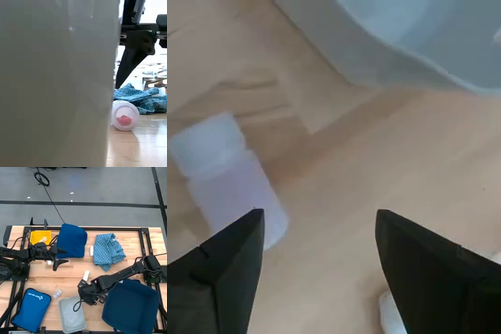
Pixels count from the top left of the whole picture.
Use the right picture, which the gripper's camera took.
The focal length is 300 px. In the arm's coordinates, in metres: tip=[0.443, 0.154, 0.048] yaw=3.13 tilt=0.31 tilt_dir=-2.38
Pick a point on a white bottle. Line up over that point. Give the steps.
White bottle: pixel (226, 186)
Where the gripper would land: (294, 188)
Gap right in the image: about -0.035 m
Gap up in the image: about 0.005 m
Image right, in the arm's axes = (cos(yaw), sin(yaw)) = (cos(3.13), sin(3.13)) = (-1.000, 0.012)
Image up, in the arm's axes = (-sin(yaw), cos(yaw)) = (-0.012, -1.000)
Move = gap right * image right + gap up * image up = -0.035 * (-1.000, 0.012) + 0.005 * (-0.012, -1.000) = (0.035, -0.005) m
New position = tip + move = (0.443, 0.154) + (0.035, -0.005) = (0.478, 0.149) m
Length of the move = sqrt(0.035^2 + (-0.005)^2) = 0.035 m
Lined up already (within 0.02 m)? 0.035 >= 0.02, so no
